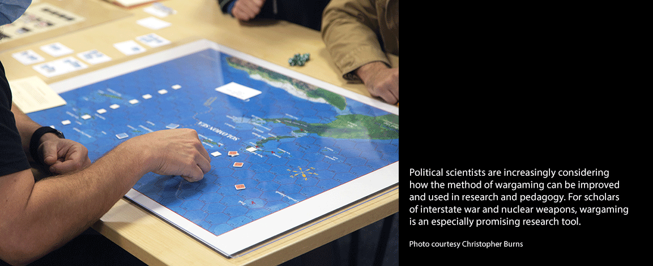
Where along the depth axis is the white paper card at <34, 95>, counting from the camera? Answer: Roughly 6.3ft.
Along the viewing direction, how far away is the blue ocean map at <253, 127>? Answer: I'd say 5.7ft.
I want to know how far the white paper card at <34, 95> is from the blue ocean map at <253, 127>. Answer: Best guess: 1.8ft.
